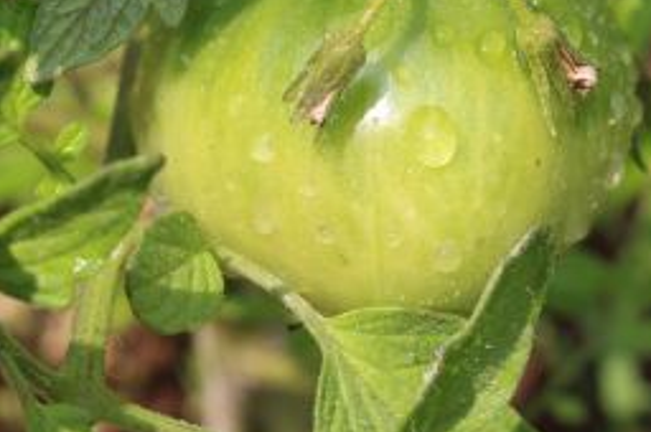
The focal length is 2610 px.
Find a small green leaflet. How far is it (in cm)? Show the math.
Pixel: (433, 367)
Edge pixels: (316, 423), (540, 306)
Size in pixels = sqrt((540 - 316)^2 + (423 - 306)^2) = 253 px
Real size ≈ 3.1 cm
Depth = focal length * real size / size in pixels = 2610 * 3.1 / 253 = 32.0 cm
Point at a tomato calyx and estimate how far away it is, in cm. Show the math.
Pixel: (326, 74)
Edge pixels: (296, 118), (364, 26)
Size in pixels = sqrt((364 - 296)^2 + (118 - 26)^2) = 114 px
Real size ≈ 1.4 cm
Depth = focal length * real size / size in pixels = 2610 * 1.4 / 114 = 32.1 cm
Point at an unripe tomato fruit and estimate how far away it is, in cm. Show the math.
Pixel: (387, 130)
Edge pixels: (143, 130), (637, 120)
Size in pixels = sqrt((637 - 143)^2 + (130 - 120)^2) = 494 px
Real size ≈ 6.2 cm
Depth = focal length * real size / size in pixels = 2610 * 6.2 / 494 = 32.8 cm
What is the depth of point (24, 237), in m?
0.31
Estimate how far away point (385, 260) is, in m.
0.33
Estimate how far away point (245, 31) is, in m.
0.34
